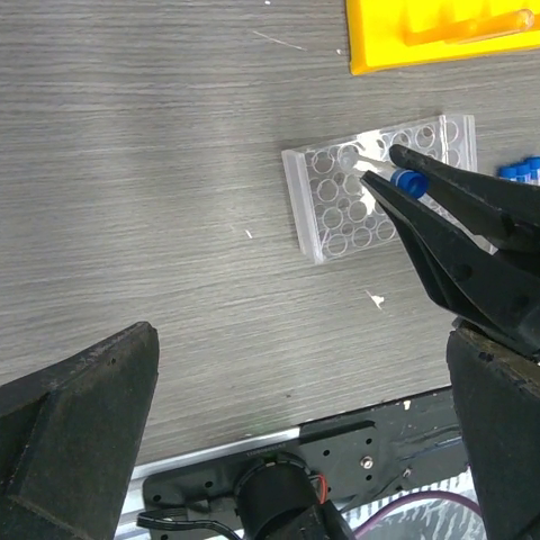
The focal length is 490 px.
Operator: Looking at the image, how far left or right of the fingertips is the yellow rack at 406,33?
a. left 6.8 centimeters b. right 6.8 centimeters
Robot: b
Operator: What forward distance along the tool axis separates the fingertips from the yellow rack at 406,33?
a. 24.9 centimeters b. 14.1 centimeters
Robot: a
